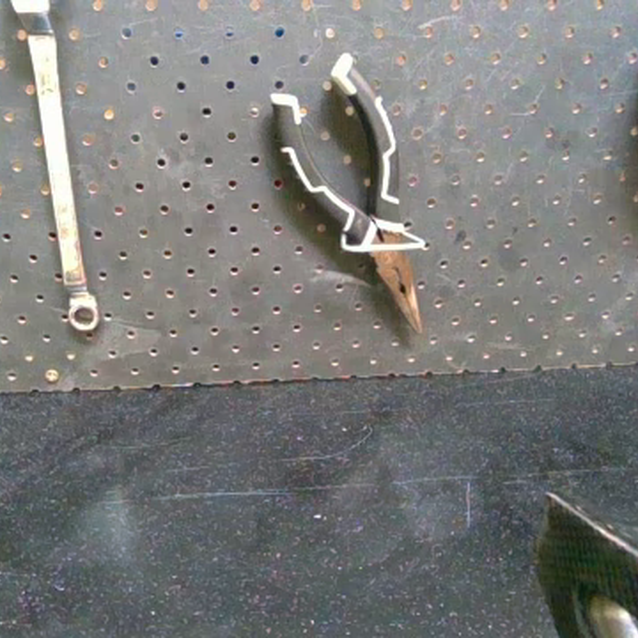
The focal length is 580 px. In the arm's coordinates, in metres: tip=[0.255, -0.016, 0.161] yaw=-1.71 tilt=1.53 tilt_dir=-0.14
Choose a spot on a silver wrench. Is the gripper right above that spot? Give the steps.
Silver wrench: at (59, 160)
Where the gripper would land: below the picture
Offset right in the picture ≈ -0.116 m
Offset up in the picture ≈ 0.239 m
Picture right, in the arm's axes = (cos(yaw), sin(yaw)) = (cos(-1.71), sin(-1.71)) = (-0.139, -0.990)
Picture up, in the arm's axes = (-sin(yaw), cos(yaw)) = (0.990, -0.139)
Move = offset right * picture right + offset up * picture up = -0.116 * (-0.139, -0.990) + 0.239 * (0.990, -0.139) = (0.253, 0.082) m
New position = tip + move = (0.255, -0.016) + (0.253, 0.082) = (0.508, 0.066) m
Length of the move = sqrt(0.253^2 + 0.082^2) = 0.266 m
Lined up (within 0.02 m)? 0.266 >= 0.02, so no
